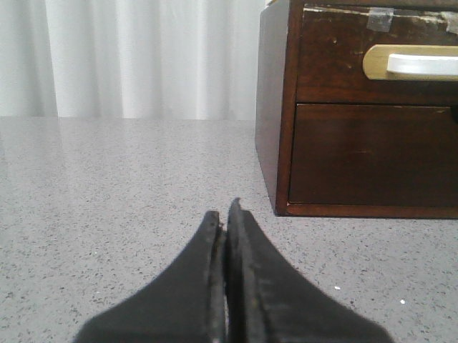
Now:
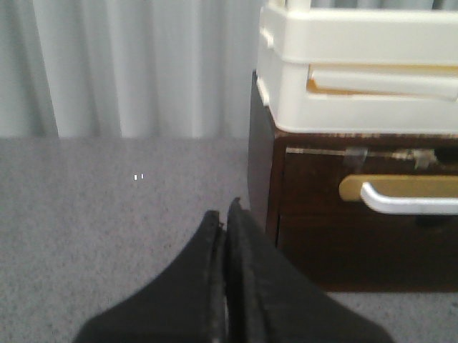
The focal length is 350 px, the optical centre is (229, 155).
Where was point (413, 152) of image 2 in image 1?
[444, 15]
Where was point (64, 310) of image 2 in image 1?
[45, 228]
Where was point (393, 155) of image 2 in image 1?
[422, 18]
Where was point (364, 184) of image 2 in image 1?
[392, 54]
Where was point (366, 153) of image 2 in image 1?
[391, 15]
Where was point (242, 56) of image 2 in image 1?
[248, 31]
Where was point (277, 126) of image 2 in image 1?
out of view
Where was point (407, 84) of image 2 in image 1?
out of view
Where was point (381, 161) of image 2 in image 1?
[409, 26]
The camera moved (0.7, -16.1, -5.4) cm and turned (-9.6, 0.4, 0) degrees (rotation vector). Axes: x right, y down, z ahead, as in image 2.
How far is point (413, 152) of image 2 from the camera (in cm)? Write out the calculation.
Same point in image 1: (444, 15)
Lens distortion: small
With the camera's turn undone = (444, 15) rotated by (9.6, -0.4, 0) degrees = (459, -58)
Parallax in y = -58 - 152 = -210 px
Pixels from centre = -58 - 155 = -213 px
Depth = (focal length · move down - pixels from centre · move ahead) / parallax = (350 · (-16.1) - (-213) · (-5.4)) / (-210) = (-5635 - 1150.2) / (-210) = -6785.2 / (-210) = 32.3 cm
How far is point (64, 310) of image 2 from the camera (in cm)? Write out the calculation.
Same point in image 1: (45, 228)
Lens distortion: small
With the camera's turn undone = (45, 228) rotated by (9.6, -0.4, 0) degrees = (46, 168)
Parallax in y = 168 - 310 = -142 px
Pixels from centre = 168 - 155 = 13 px
Depth = (focal length · move down - pixels from centre · move ahead) / parallax = (350 · (-16.1) - 13 · (-5.4)) / (-142) = (-5635 - (-70.2)) / (-142) = -5564.8 / (-142) = 39.2 cm
